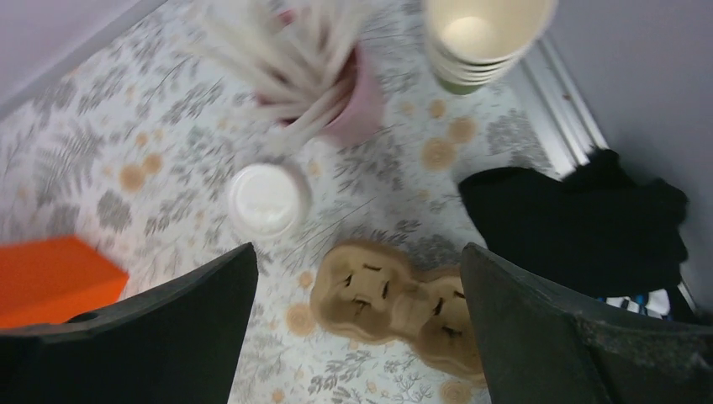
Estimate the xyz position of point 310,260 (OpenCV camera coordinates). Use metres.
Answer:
(-0.065, 0.072, 0.482)

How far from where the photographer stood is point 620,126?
0.397 m

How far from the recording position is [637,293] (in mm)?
367

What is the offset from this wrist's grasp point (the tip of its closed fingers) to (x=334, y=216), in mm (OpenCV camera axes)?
(-33, -5, 323)

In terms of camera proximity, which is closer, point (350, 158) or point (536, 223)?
point (536, 223)

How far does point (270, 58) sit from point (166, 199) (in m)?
0.319

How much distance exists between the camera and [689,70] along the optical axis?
0.934ft

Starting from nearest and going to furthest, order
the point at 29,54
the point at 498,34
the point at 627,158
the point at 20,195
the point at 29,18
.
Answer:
1. the point at 498,34
2. the point at 627,158
3. the point at 29,18
4. the point at 29,54
5. the point at 20,195

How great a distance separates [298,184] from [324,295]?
0.430ft

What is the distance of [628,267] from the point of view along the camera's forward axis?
36.4cm

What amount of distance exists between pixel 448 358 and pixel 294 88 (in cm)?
31.3

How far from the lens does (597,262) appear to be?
0.367 m

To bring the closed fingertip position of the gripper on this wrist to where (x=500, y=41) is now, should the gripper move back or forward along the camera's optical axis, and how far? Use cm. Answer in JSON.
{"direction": "forward", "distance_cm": 12.5}

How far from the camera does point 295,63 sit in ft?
0.982

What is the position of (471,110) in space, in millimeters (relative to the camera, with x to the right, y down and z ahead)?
(133, -114, 435)

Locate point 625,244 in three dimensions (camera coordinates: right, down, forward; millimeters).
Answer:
(269, 39, 365)

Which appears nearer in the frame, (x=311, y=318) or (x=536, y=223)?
(x=536, y=223)

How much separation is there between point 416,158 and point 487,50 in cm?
18.5

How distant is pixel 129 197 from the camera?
1.708 ft

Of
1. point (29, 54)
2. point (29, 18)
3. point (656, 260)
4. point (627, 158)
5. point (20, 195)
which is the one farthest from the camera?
point (20, 195)

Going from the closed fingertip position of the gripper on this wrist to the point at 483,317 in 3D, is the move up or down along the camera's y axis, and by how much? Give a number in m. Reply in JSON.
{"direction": "down", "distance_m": 0.019}

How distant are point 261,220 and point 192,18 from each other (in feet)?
0.961

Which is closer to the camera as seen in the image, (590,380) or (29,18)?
(590,380)

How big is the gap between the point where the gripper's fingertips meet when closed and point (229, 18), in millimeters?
213

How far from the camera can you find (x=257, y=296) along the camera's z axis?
0.499 meters

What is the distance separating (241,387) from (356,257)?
282 millimetres

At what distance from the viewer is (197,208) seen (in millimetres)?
504
